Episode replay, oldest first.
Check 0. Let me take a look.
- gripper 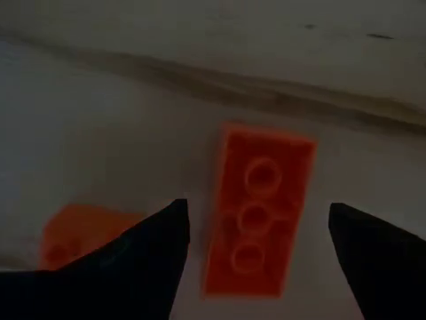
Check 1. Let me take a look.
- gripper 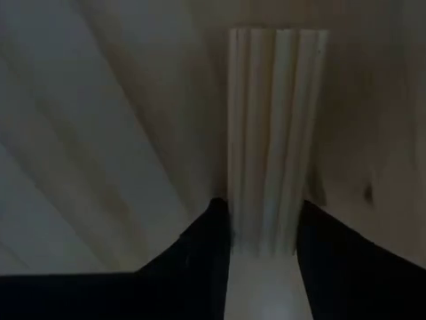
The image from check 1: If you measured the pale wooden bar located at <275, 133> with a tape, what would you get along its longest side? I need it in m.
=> 0.075 meters
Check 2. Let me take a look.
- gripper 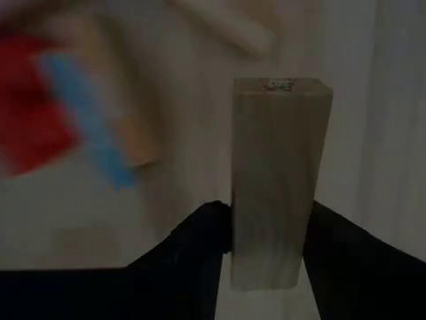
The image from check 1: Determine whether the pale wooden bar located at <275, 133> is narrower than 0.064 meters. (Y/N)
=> Y
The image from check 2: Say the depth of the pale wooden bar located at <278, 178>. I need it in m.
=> 0.081 meters
